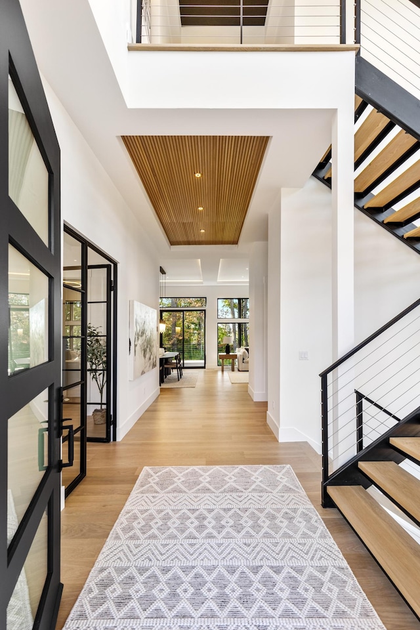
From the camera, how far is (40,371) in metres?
1.32

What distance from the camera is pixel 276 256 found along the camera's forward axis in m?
4.57

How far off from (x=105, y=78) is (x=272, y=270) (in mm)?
3030

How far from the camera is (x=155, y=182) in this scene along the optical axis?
427cm

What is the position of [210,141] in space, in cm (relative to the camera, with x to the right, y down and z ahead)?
(1, -162, 339)

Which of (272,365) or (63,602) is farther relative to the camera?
(272,365)

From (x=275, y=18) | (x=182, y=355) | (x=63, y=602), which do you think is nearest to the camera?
(x=63, y=602)

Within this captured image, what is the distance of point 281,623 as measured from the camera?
64.6 inches

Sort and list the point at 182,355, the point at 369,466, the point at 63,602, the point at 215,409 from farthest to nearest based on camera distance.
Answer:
the point at 182,355 → the point at 215,409 → the point at 369,466 → the point at 63,602

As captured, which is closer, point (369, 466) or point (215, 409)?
point (369, 466)

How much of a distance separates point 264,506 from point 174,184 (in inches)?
138

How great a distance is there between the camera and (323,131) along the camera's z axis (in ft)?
9.96

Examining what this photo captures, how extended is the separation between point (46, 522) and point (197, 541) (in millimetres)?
1109

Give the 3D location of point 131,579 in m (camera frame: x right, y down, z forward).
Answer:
(-0.42, 1.40, 1.93)

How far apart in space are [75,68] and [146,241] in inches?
151

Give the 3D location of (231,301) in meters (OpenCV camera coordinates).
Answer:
(0.78, -0.48, 12.98)

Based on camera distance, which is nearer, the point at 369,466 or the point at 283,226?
the point at 369,466

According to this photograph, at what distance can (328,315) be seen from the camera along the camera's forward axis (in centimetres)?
427

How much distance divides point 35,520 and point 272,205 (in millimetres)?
4397

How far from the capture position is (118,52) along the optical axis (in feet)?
8.02

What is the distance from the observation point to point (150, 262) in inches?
259

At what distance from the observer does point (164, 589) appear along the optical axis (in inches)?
72.9

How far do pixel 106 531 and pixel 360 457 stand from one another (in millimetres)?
1821
